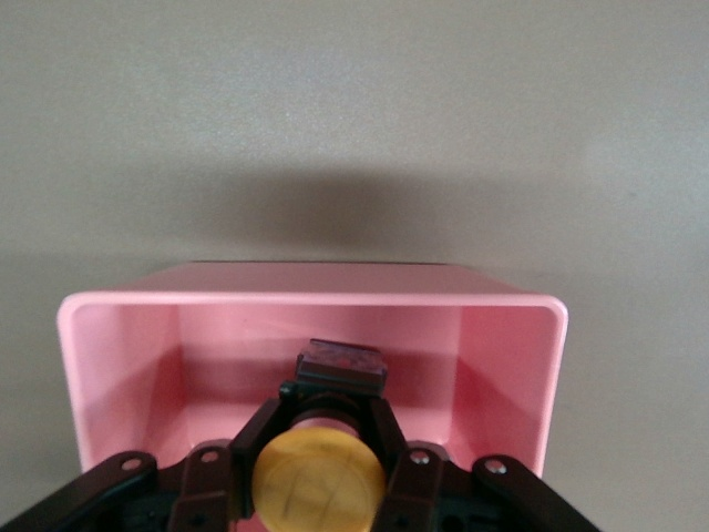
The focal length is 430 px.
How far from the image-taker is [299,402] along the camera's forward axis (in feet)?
0.484

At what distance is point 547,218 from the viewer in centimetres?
19.5

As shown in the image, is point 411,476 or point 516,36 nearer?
point 411,476

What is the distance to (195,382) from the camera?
0.198 m

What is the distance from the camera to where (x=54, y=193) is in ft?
0.573

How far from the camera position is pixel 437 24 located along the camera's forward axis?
6.81 inches

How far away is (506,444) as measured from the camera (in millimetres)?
160

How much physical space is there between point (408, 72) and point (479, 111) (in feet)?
0.113

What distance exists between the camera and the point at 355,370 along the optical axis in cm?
15.5

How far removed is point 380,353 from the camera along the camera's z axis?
0.186 metres

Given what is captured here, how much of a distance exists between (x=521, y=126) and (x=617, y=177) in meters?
0.053

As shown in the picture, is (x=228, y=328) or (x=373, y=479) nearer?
(x=373, y=479)

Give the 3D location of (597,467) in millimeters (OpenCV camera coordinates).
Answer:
(130, 108, 230)

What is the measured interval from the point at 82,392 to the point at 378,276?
0.323 ft

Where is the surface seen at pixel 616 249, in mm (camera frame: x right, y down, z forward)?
(123, -8, 202)

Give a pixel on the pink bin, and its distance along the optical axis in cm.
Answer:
[112,355], 13.3 cm

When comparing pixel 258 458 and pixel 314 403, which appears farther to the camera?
pixel 314 403

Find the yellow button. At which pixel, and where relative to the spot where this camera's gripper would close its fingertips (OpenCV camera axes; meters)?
(318, 480), offset (0.000, -0.002, -0.049)

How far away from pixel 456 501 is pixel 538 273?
0.417ft
